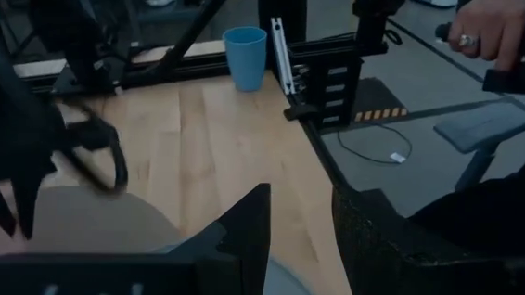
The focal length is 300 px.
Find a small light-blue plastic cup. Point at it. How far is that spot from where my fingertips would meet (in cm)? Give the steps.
Where the fingertips would meet: at (307, 199), depth ≈ 11.0 cm
Small light-blue plastic cup: at (245, 39), depth ≈ 57.6 cm
Ahead = object depth − fingertip depth = 57.6 − 11.0 = 46.6 cm
Right of the fingertips ≈ -7.6 cm
Down from the fingertips ≈ -22.6 cm
Straight-line distance = √(ahead² + right² + down²) = √(46.6² + (-7.6)² + (-22.6)²) = 52.3 cm
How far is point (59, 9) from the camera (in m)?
0.477
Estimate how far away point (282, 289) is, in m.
0.298
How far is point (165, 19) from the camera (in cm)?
250.2
